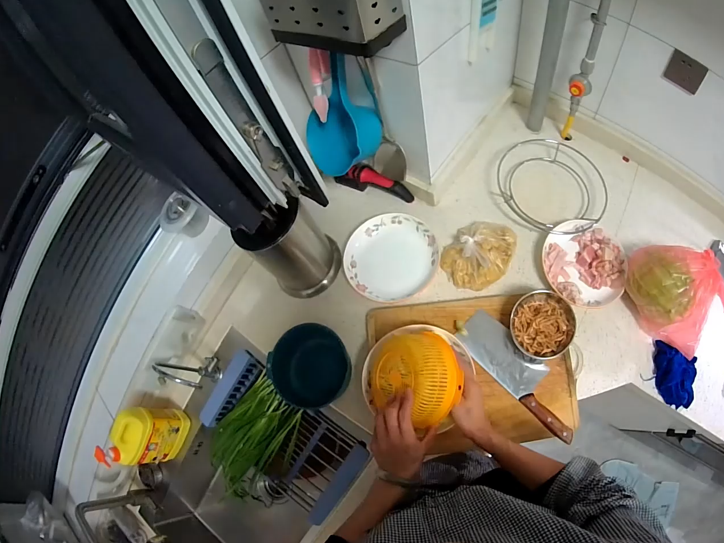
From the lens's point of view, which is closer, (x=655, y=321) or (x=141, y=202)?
(x=655, y=321)

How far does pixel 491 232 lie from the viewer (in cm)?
68.9

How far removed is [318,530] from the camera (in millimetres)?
579

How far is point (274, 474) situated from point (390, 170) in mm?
1017

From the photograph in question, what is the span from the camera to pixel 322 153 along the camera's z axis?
2.247 ft

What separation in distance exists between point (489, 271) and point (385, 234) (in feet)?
0.78

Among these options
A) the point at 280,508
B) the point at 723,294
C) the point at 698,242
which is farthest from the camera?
the point at 280,508

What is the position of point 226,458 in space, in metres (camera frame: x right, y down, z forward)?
(-0.348, 0.438, 0.723)

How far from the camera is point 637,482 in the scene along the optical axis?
3.212 feet

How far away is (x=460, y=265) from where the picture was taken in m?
0.69

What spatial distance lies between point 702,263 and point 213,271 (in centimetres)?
104.0

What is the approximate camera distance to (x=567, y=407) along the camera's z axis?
21.01 inches

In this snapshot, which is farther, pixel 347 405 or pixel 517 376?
pixel 347 405

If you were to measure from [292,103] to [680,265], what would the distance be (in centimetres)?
86.6

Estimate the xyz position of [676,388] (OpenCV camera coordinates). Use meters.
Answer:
(0.630, 0.234, 0.470)

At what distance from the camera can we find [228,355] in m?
0.78

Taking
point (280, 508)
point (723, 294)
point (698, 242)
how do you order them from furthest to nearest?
point (280, 508), point (698, 242), point (723, 294)

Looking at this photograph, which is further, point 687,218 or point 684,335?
point 687,218

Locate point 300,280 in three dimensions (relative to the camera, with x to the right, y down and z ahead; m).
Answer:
(-0.132, 0.018, 0.754)

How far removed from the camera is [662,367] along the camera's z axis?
1.642 feet

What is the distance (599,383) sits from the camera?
551 mm

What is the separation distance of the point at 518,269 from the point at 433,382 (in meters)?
0.33

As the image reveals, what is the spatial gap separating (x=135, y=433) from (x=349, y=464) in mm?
461
